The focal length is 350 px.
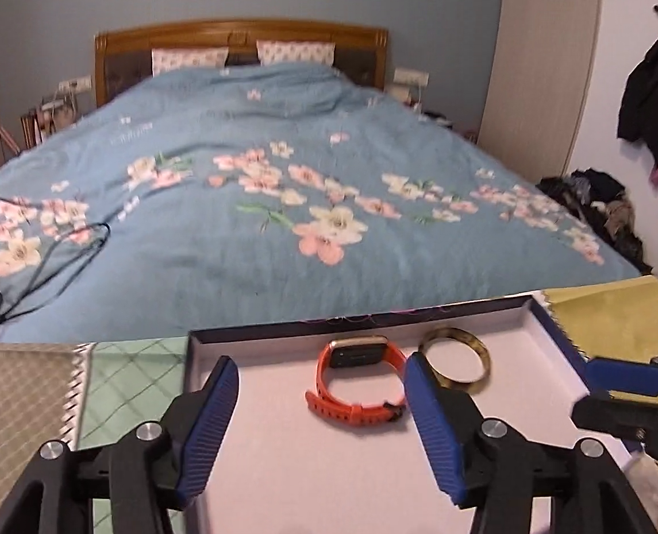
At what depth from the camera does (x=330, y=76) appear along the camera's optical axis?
166.9 centimetres

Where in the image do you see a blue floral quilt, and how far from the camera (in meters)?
[259,200], 0.531 meters

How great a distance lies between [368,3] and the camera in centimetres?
176.5

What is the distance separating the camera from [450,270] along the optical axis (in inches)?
19.48

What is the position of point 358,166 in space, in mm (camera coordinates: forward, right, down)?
(866, 76, -254)

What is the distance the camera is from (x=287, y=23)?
170.4 centimetres

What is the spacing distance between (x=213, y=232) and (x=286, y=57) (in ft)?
5.385

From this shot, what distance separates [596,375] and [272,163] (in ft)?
2.276

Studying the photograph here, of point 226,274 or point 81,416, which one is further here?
point 226,274

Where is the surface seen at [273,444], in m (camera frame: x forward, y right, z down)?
(0.192, -0.033, 0.107)

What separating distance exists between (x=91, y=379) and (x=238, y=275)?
0.237m

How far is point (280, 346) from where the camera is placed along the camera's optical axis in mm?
240

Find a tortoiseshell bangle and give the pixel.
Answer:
[456,362]

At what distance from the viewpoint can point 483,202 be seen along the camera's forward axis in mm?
775

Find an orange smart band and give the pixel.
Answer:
[356, 381]

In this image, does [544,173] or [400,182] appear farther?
[544,173]

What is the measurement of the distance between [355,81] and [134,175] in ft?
5.544

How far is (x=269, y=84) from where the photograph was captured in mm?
1552

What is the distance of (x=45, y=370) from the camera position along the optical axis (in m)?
0.198

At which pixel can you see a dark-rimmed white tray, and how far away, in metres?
[317,503], 0.164 metres

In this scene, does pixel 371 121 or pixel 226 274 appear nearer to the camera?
pixel 226 274
